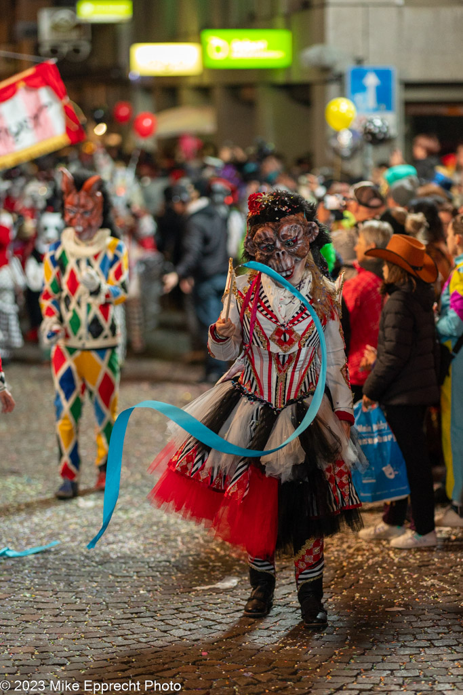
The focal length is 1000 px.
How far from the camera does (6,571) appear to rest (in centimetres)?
551

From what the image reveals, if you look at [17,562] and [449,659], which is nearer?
[449,659]

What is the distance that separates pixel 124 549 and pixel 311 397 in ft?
6.17

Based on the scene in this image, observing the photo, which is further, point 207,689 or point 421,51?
point 421,51

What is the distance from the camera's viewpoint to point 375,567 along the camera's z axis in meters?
5.49

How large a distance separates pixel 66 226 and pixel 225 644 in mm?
3630

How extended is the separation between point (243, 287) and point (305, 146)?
2022 centimetres

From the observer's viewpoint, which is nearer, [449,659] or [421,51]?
[449,659]

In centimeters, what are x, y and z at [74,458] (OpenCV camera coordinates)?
(-109, 77, 692)

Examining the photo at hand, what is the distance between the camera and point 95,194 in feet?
22.6

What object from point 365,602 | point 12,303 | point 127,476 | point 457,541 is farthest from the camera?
point 12,303

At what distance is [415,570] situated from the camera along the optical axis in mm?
5410

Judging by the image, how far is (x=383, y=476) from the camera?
5.72m

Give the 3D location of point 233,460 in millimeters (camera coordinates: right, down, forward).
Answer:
(9, 520, 4594)

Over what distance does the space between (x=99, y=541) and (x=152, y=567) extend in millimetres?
590

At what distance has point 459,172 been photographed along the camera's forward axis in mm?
12055

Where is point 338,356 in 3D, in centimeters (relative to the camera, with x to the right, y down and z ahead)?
(51, 4, 470)

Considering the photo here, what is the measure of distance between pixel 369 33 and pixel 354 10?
498 mm

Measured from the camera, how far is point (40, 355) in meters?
13.0

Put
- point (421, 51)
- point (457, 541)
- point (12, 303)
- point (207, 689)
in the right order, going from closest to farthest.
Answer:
point (207, 689) < point (457, 541) < point (12, 303) < point (421, 51)

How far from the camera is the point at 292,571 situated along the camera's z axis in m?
5.50

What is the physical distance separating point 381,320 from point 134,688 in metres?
2.59

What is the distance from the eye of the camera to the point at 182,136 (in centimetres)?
2678
